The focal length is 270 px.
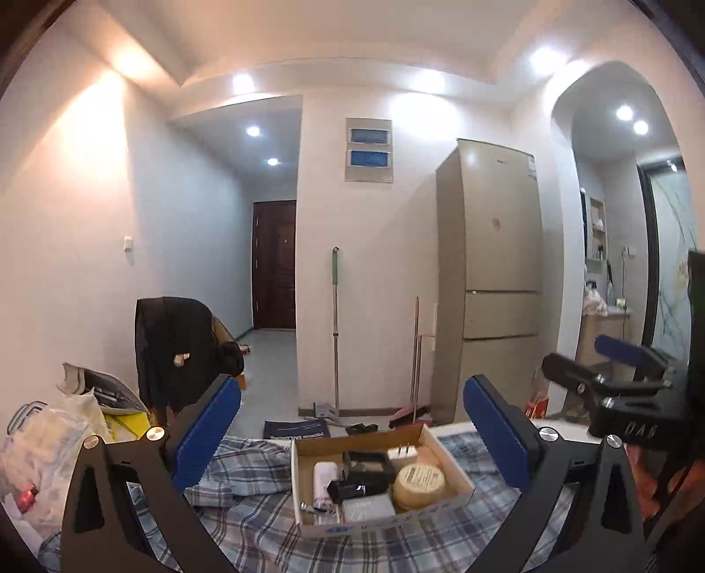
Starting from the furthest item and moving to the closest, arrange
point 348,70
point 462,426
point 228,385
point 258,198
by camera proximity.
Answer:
point 258,198, point 348,70, point 462,426, point 228,385

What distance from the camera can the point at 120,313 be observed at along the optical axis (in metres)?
1.37

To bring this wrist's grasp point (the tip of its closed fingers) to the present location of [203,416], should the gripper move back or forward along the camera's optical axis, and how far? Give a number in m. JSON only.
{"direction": "back", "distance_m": 0.055}

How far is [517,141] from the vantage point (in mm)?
1616

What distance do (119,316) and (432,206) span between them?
2305mm

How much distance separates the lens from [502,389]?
4.350ft

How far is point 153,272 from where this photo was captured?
5.849 feet

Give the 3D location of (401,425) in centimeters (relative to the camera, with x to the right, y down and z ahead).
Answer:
(31.5, 81.7, 157.5)

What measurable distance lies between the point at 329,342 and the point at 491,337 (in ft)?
3.30

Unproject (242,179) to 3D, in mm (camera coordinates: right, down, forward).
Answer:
(-1681, -1800, 3616)

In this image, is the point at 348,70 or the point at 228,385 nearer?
the point at 228,385

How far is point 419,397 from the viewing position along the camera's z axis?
1797 mm

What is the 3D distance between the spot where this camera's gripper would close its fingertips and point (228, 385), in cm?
6.0

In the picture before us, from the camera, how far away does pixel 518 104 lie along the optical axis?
145.3cm

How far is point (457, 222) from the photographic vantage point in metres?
1.35

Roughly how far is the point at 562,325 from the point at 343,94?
2.22 m

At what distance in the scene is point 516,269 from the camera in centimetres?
124.7

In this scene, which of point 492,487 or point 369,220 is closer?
point 492,487

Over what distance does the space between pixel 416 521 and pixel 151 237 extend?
236.9 cm

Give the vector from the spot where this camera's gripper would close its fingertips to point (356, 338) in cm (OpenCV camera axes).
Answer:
(2.9, 23.5, 163.4)

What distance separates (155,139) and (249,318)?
320.8 cm

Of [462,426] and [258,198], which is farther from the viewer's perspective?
[258,198]

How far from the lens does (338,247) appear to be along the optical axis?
1.72 meters

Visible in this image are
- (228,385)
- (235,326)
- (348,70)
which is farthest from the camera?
(235,326)

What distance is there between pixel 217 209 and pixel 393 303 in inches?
99.77

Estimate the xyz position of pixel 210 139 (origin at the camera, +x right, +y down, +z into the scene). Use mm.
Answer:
(-1512, -1689, 2235)

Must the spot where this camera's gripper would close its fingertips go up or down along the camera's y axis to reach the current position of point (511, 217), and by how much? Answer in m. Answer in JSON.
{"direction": "up", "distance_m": 0.457}
